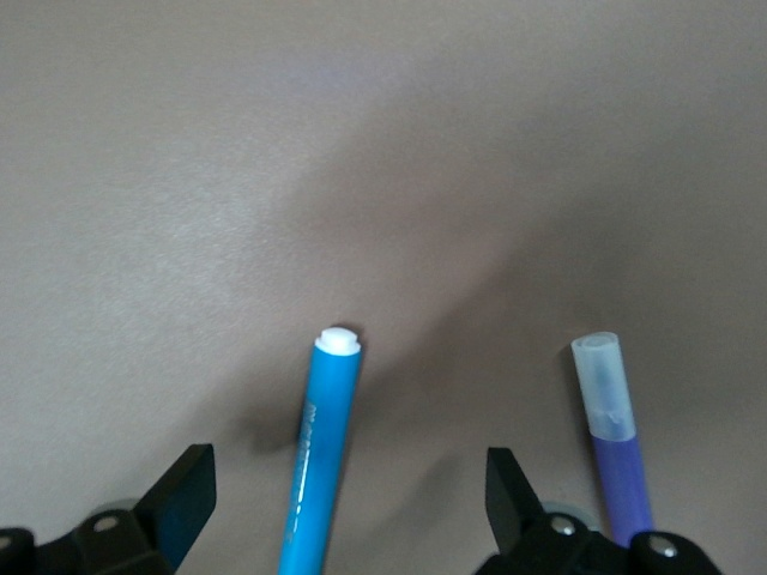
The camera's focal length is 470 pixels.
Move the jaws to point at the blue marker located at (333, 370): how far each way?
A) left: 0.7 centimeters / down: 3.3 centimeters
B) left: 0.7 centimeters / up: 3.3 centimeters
B
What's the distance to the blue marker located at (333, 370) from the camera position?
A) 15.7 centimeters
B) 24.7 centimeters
A
